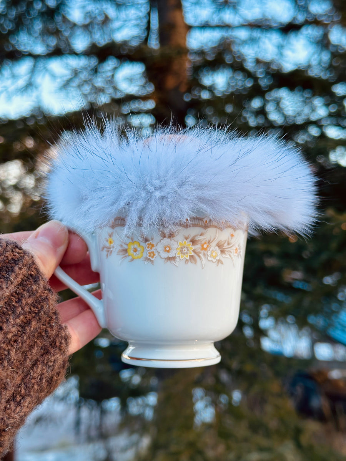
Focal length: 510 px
The straight-line distance between the white teacup @ (167, 290) and the teacup footed base @ (171, 355) is 1.5 inches.
The distance between the lens and the teacup handle @ (80, 288) is 12.3 inches.
The white teacup @ (167, 290) appears at a camera distance of 10.6 inches.
As far as I can tell, the teacup footed base @ (171, 355) is 11.0 inches from the camera.
